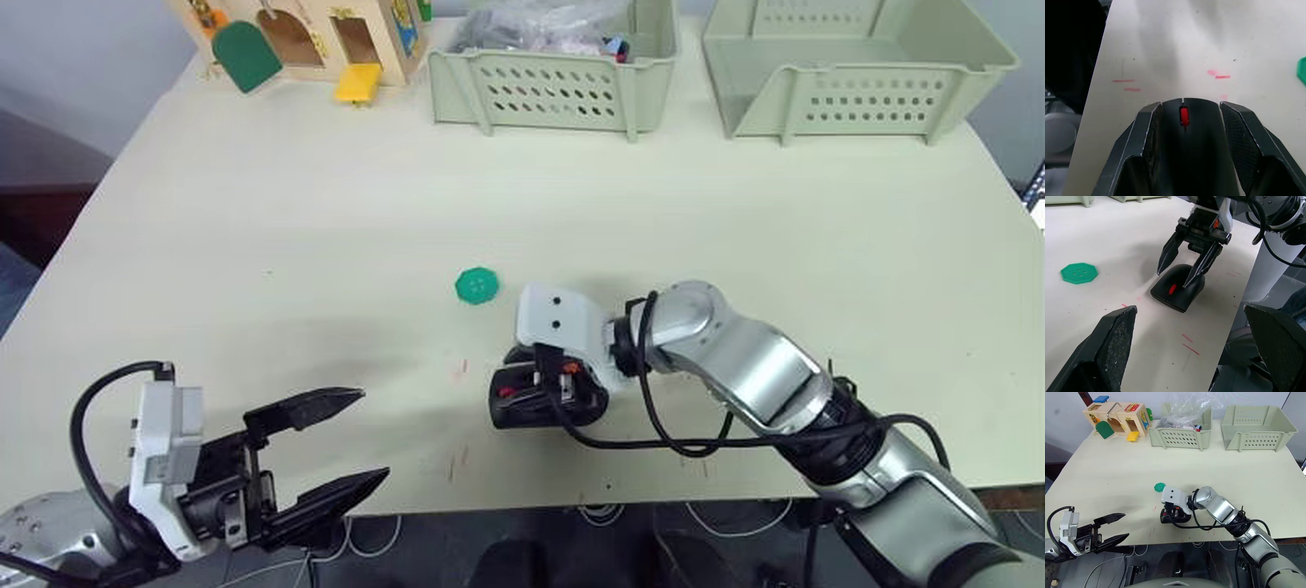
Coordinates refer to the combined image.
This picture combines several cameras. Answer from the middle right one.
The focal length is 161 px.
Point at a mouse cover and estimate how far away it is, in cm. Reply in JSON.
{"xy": [1179, 292], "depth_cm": 22.9}
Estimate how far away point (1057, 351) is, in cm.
14.4
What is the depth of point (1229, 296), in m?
0.272
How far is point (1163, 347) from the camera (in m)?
0.174
